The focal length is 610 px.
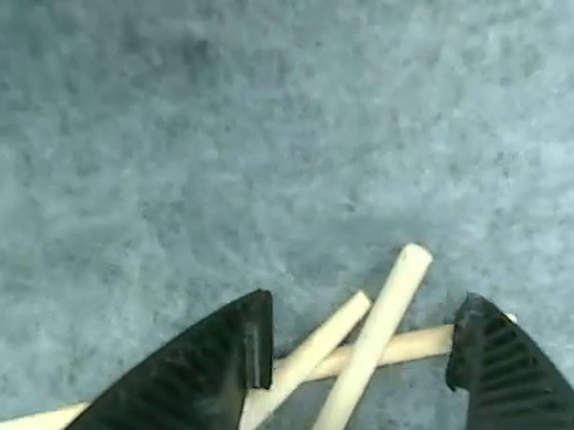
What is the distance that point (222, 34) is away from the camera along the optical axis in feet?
0.341

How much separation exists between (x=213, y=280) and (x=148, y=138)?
3.1cm

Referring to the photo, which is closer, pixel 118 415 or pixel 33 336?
pixel 118 415

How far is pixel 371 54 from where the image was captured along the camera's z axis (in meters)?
0.103

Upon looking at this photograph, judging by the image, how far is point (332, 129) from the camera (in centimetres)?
10.9

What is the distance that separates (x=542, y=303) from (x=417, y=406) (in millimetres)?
35

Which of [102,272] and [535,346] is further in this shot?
[102,272]

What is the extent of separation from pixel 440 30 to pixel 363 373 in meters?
0.070

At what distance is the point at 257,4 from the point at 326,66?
16 mm

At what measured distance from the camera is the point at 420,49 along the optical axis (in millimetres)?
103

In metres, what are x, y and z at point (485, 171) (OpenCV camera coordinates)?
(0.036, -0.008, 0.110)

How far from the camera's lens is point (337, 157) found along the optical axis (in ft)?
0.363

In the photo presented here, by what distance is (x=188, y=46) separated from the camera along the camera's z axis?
0.344 ft

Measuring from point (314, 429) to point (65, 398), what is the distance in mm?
55

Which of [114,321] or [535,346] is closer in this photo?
[535,346]

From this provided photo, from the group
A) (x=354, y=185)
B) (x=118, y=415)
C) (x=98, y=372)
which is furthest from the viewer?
(x=98, y=372)

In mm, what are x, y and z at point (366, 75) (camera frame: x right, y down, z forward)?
(14, -24, 105)

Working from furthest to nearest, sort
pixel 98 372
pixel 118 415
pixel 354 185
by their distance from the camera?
pixel 98 372 → pixel 354 185 → pixel 118 415

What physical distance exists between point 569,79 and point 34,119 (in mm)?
95

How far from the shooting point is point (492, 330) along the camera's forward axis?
0.361ft

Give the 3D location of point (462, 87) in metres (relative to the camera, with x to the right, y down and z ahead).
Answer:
(0.030, -0.022, 0.105)

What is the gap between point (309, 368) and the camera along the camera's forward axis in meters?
0.128

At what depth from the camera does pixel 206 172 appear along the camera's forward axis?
0.113 metres
